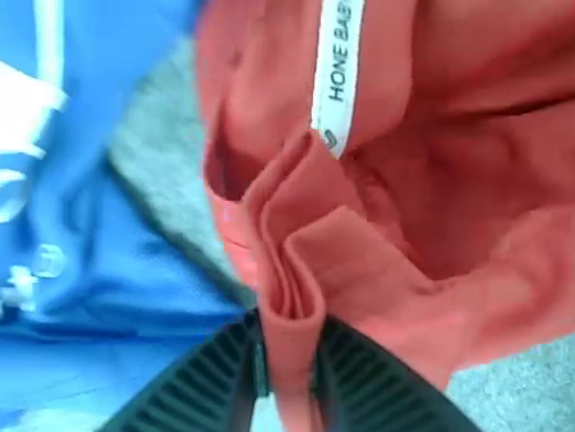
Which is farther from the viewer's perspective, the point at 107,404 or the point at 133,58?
the point at 107,404

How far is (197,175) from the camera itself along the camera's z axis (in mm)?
213

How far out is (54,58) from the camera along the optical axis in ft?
0.534

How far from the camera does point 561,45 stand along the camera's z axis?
157 millimetres

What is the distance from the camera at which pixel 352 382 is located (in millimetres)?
104

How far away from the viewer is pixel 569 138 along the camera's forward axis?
16.3 cm

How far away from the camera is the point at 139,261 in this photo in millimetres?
215

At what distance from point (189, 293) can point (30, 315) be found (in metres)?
0.061

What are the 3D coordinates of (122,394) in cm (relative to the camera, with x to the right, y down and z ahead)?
(-5.8, 6.3, 20.7)

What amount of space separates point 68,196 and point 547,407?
192mm

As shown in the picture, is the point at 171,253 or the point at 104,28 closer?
the point at 104,28

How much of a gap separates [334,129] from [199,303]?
0.338ft

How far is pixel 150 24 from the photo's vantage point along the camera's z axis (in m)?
0.163

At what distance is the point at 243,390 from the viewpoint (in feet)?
0.354

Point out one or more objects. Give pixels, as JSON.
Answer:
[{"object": "white neck label", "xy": [345, 30]}]

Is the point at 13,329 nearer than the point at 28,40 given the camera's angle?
No

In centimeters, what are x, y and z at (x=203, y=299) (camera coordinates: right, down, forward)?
(-3.0, 3.1, 21.3)

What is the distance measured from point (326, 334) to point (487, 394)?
4.97 inches
